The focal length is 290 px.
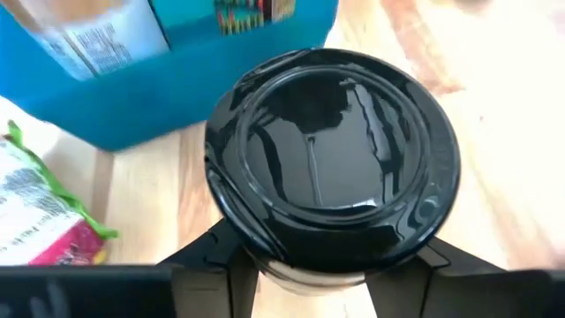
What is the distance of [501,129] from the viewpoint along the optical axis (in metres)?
0.196

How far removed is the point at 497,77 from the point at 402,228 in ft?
0.761

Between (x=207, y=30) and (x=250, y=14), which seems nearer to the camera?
(x=250, y=14)

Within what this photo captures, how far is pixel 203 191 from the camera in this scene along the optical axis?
0.180 meters

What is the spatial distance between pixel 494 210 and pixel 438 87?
96 millimetres

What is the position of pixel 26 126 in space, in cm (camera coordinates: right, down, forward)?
(-18.6, -2.5, 20.5)

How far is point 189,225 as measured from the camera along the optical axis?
0.560 ft

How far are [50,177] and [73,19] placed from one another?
9.0 cm

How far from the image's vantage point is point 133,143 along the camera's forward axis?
193mm

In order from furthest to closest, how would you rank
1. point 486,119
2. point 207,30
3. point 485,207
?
point 207,30 > point 486,119 > point 485,207

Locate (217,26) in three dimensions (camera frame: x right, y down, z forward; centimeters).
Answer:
(-5.7, -11.7, 24.9)

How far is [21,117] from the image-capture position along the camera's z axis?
0.209 meters

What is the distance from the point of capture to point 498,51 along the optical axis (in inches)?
9.06

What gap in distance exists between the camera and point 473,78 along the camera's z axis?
0.714 feet

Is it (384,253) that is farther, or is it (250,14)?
(250,14)

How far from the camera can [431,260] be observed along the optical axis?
2.41 inches

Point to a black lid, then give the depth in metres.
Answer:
(331, 168), 0.058 metres

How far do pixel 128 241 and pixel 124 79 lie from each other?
3.62 inches
